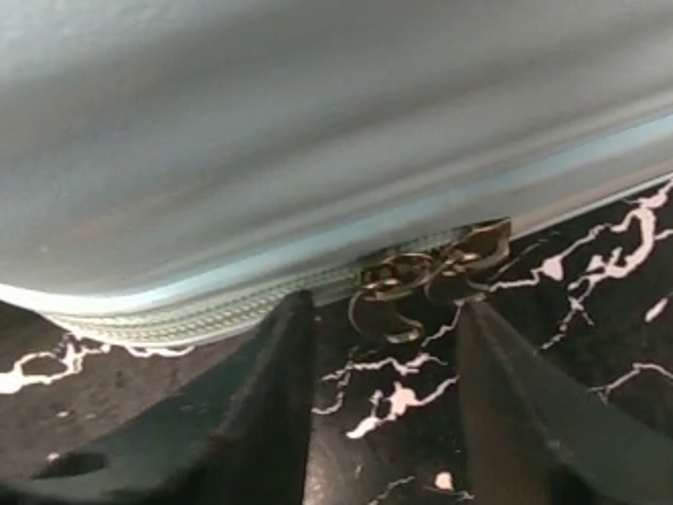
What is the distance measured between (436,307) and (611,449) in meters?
0.199

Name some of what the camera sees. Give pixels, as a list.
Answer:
- small metal zip pulls [430, 272]

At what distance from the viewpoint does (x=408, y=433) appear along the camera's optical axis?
0.275 metres

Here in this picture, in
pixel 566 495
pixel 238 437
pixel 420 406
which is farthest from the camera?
pixel 420 406

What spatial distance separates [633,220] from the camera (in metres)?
0.278

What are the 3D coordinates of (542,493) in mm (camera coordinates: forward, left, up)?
(77, -20, -23)

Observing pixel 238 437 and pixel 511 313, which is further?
pixel 511 313

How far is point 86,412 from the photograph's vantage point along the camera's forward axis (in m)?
0.279

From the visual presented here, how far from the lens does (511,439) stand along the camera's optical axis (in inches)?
3.77

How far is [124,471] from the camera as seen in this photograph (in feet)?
0.245

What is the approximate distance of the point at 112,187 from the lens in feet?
0.314

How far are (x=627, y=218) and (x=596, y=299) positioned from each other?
0.103ft

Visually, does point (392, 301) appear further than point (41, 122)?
Yes

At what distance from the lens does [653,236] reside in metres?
0.278

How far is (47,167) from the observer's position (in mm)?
86

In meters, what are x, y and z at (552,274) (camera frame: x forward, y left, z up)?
(0.278, -0.076, -0.008)

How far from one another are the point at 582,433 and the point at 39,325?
0.235 meters
